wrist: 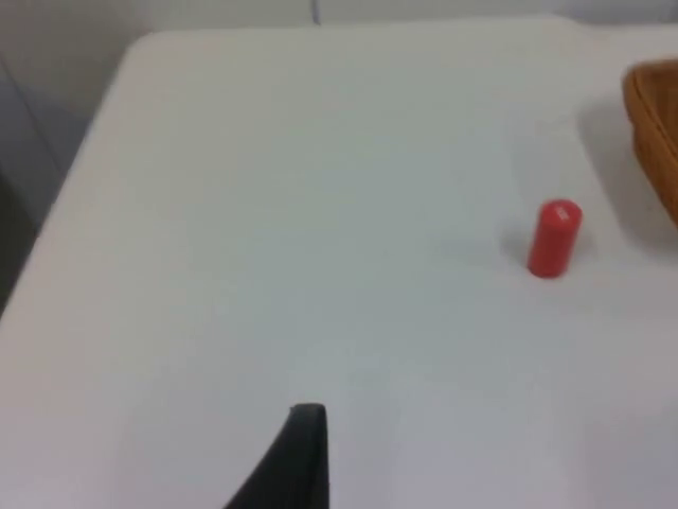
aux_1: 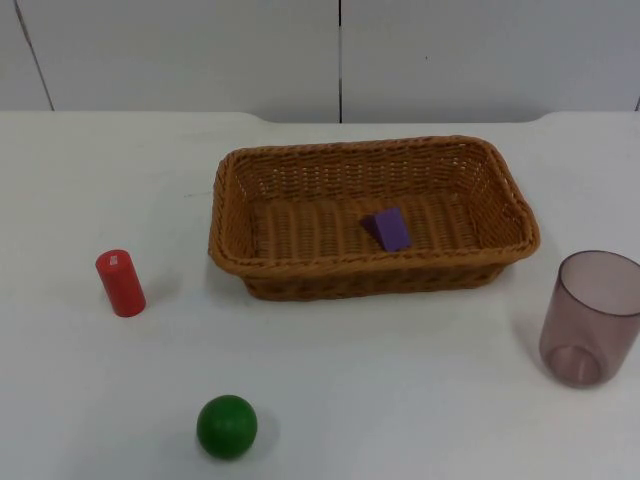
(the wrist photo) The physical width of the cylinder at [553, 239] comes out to 3 centimeters.
